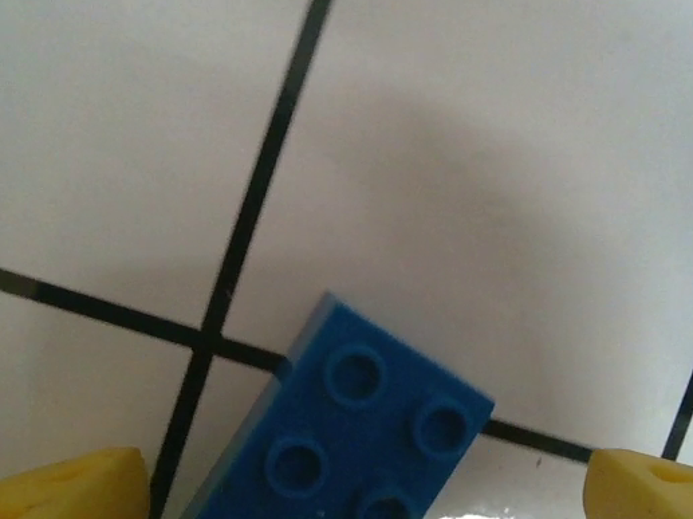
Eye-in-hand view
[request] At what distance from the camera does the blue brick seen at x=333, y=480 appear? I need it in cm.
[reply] 8.5cm
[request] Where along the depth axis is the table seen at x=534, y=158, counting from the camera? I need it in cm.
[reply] 10.4cm
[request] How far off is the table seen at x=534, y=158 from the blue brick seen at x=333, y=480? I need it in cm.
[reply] 7.1cm
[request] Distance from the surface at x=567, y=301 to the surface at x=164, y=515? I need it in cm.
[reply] 8.9cm
